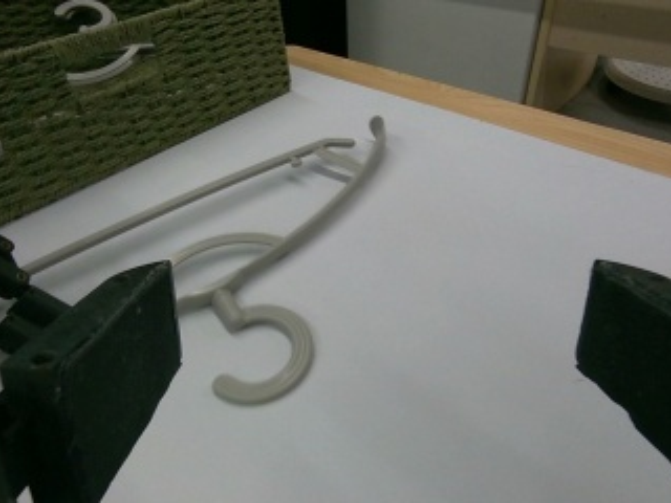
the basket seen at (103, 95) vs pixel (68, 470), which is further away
the basket seen at (103, 95)
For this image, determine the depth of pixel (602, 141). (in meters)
0.442 meters
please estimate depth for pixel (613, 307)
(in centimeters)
8.3 centimeters
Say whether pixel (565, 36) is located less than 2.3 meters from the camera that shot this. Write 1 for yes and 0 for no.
1
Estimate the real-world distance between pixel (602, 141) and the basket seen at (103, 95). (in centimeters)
46.6 centimeters
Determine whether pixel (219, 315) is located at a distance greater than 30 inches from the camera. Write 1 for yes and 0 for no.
0
